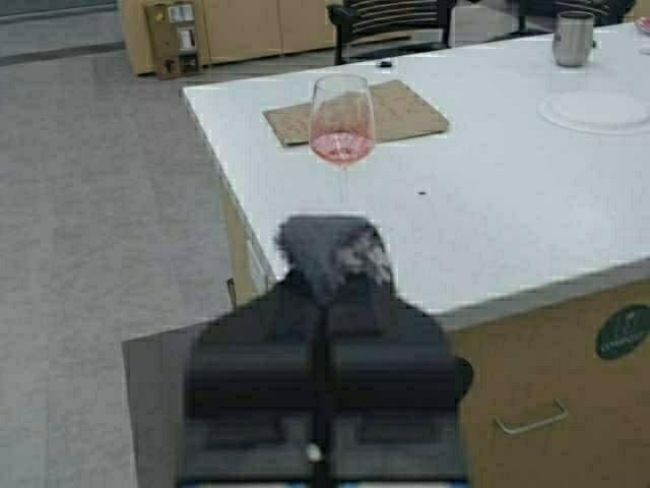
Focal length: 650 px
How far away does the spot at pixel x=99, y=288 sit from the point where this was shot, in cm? 220.0cm
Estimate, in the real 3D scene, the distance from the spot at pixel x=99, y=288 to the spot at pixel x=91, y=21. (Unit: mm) 3616mm
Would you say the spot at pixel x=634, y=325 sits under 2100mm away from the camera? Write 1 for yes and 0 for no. 1
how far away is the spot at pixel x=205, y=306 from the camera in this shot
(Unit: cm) 208.9cm
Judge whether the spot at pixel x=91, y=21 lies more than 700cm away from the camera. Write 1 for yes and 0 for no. 0
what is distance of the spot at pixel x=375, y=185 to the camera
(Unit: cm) 95.3cm
